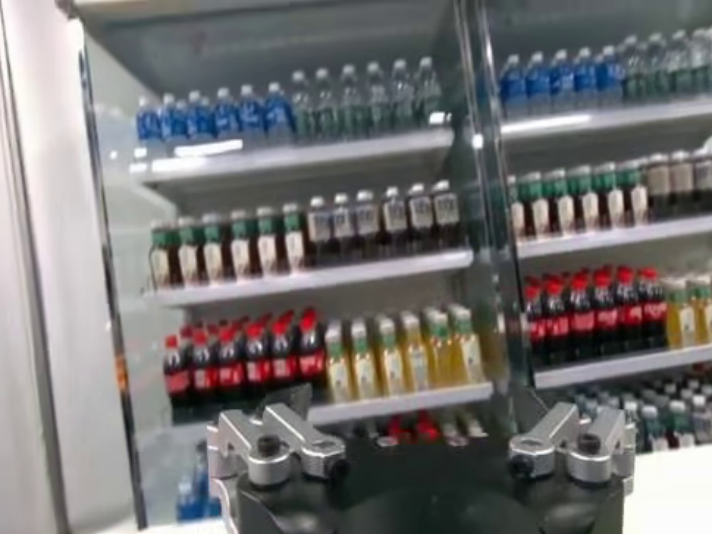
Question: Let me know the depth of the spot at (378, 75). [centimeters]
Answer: About 145.9 cm

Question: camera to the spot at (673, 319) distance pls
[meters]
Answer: About 1.315 m

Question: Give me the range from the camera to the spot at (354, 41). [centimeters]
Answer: About 138.9 cm

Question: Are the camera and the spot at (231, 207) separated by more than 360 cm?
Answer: No

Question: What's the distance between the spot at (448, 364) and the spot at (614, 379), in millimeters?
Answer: About 611 mm

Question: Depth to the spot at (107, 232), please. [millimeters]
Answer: About 1191 mm

